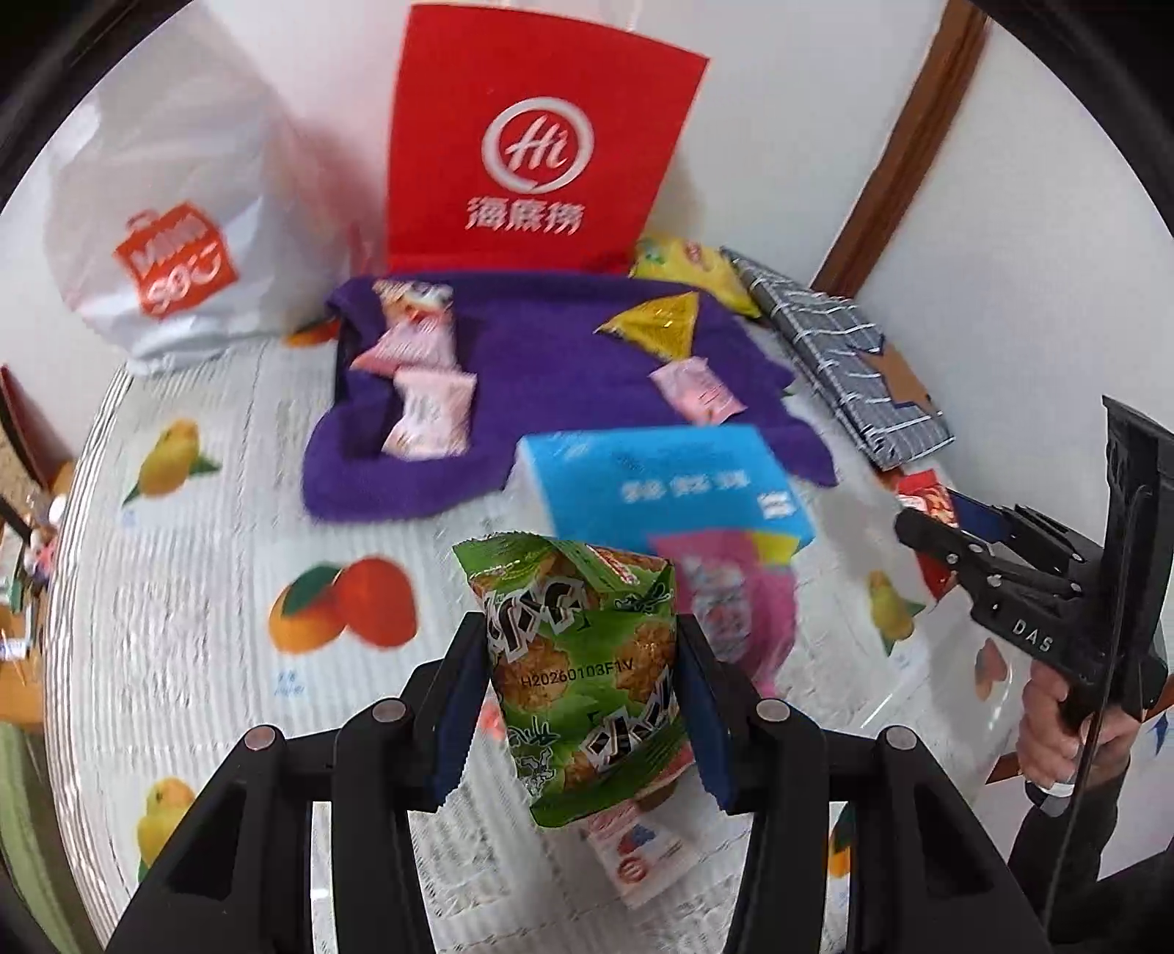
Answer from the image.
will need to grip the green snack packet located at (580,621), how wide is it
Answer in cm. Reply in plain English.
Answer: The green snack packet located at (580,621) measures 4.4cm across.
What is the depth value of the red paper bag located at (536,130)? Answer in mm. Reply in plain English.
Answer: The distance between the lens and the red paper bag located at (536,130) is 247mm.
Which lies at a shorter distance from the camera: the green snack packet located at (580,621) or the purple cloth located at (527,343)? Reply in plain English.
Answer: Weighing the green snack packet located at (580,621) against the purple cloth located at (527,343) for camera distance, the nearer is the green snack packet.
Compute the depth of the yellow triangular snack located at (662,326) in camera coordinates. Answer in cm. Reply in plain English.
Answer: The depth of the yellow triangular snack located at (662,326) is 35.0cm.
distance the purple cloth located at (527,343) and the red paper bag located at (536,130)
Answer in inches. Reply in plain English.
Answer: The distance of the purple cloth located at (527,343) from the red paper bag located at (536,130) is about 7.0in.
